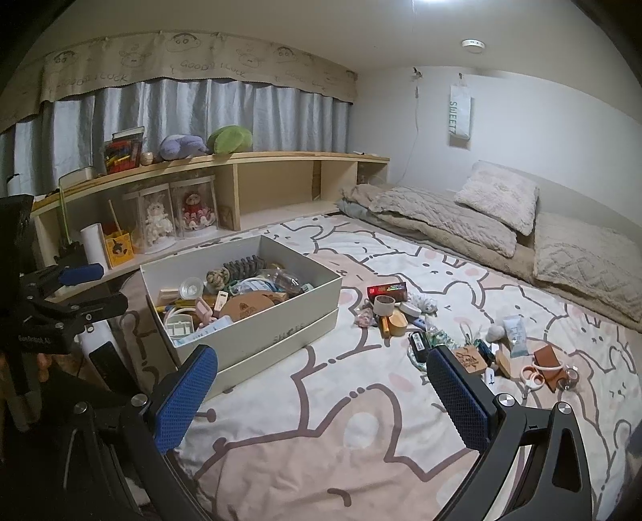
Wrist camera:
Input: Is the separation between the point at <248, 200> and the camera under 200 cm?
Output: yes
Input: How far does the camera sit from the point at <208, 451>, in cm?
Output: I'd say 23.5 cm.
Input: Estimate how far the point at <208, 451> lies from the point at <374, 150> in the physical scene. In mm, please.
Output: My estimate is 1662 mm.
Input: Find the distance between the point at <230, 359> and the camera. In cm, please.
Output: 31.2 cm from the camera.
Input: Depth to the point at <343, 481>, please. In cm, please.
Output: Roughly 20.7 cm from the viewpoint.
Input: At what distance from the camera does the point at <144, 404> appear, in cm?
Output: Its depth is about 6.0 cm.
